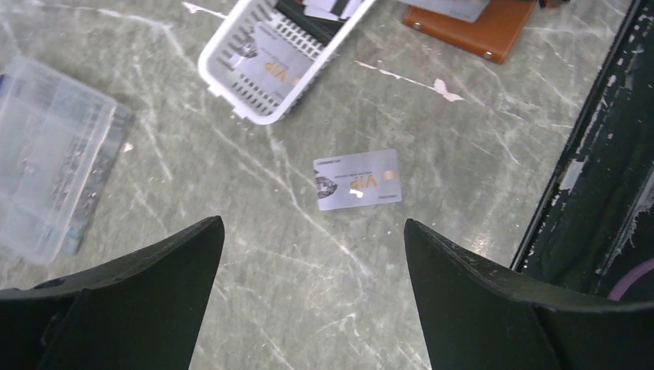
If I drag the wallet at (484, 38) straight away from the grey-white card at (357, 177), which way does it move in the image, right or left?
right

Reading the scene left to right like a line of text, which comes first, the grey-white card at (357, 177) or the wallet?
the grey-white card

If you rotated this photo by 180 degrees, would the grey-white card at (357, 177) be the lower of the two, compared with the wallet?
no

